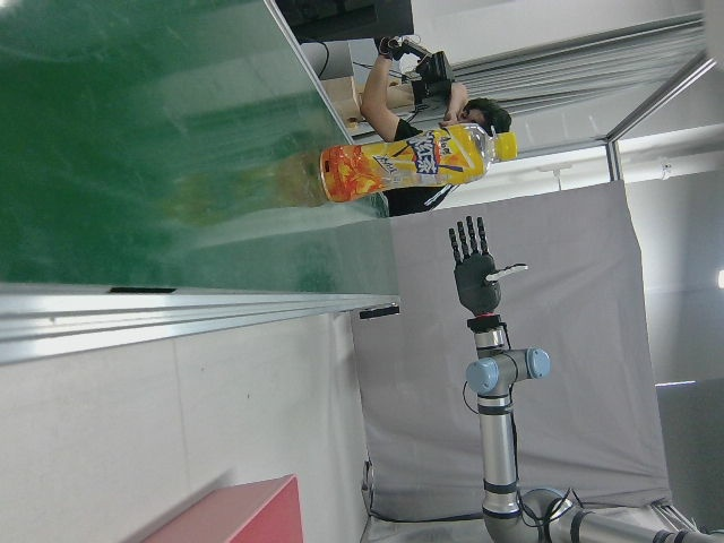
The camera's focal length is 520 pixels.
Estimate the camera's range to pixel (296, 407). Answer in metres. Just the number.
1.050

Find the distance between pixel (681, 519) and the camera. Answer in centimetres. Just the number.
148.6

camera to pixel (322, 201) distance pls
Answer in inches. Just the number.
22.9

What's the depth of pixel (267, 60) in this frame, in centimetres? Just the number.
42.4

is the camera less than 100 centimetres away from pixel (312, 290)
Yep.

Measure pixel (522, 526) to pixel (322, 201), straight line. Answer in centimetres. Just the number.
100.1

